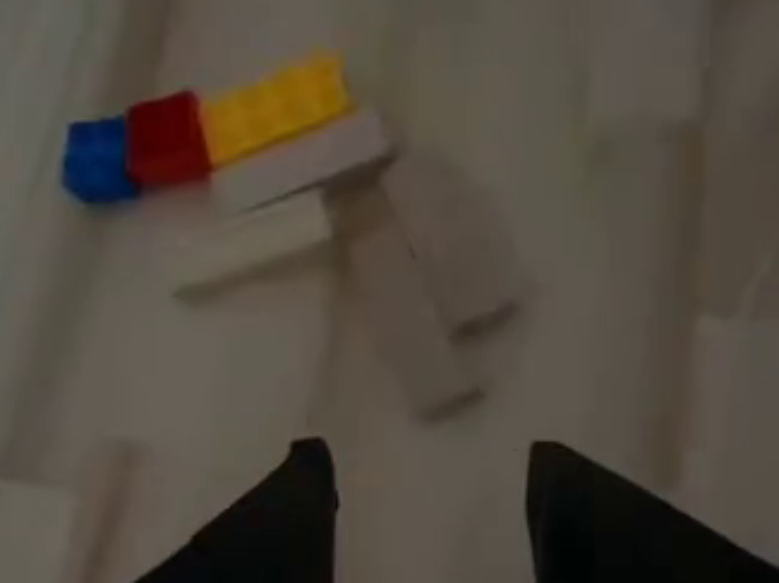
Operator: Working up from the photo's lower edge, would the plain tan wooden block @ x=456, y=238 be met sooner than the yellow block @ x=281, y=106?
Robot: yes
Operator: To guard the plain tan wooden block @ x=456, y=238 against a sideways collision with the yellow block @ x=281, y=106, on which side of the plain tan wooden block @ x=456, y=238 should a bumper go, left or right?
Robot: left
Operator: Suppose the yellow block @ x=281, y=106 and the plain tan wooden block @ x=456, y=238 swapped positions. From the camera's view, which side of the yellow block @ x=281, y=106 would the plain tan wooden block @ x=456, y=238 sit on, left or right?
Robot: left
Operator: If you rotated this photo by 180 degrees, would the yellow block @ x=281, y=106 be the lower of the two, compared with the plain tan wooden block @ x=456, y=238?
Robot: yes
